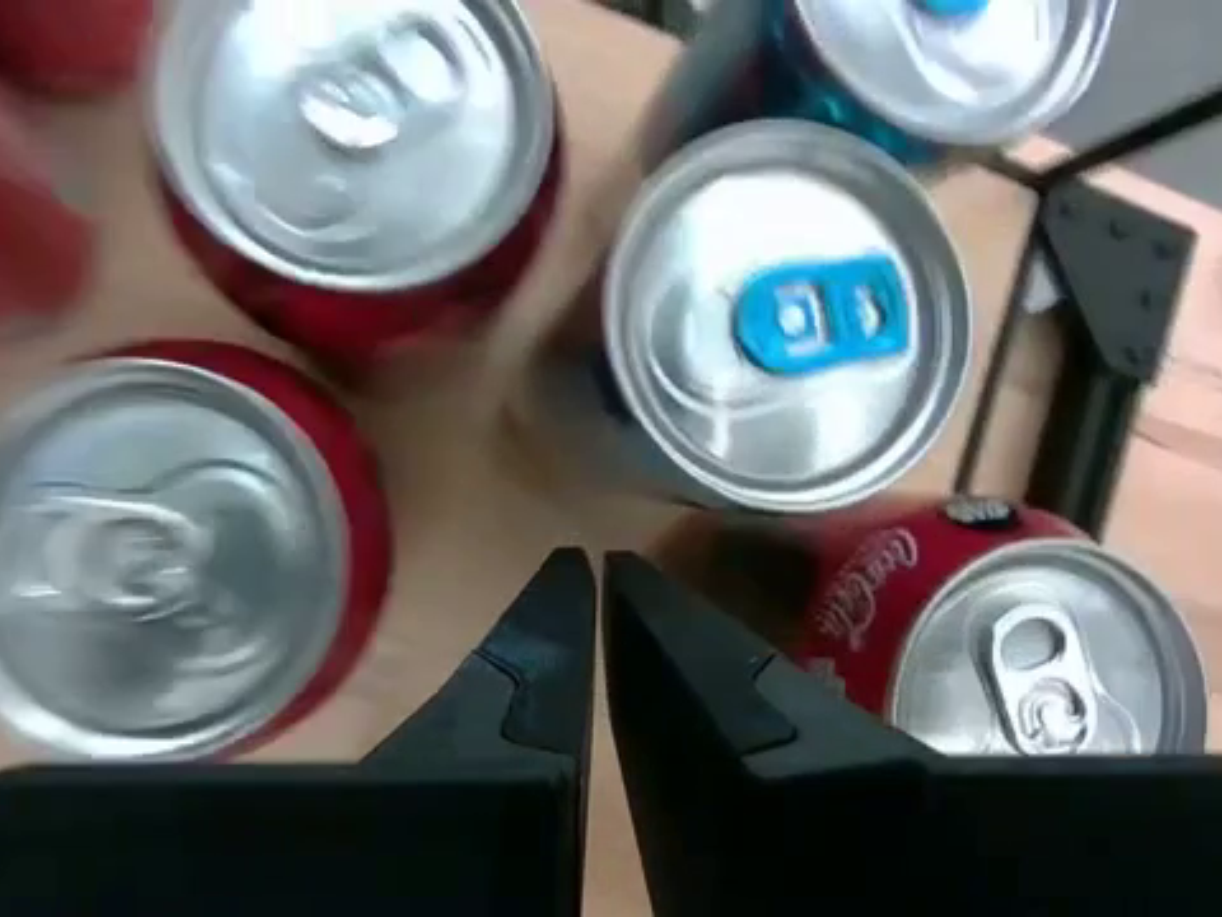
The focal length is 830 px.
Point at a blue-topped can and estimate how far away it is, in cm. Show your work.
Position in the image: (752, 370)
Edges: (673, 498), (887, 159)
Apparent span = sqrt((887 - 673)^2 + (498 - 159)^2) = 401 px
Actual span ≈ 5.6 cm
Distance from the camera = focal length * actual span / apparent span = 830 * 5.6 / 401 = 11.6 cm
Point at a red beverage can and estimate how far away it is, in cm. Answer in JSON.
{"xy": [362, 131], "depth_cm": 11.5}
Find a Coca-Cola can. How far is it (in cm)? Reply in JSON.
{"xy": [164, 559], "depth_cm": 11.1}
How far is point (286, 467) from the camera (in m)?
0.11
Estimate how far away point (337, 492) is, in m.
0.11
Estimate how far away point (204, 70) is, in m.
0.11
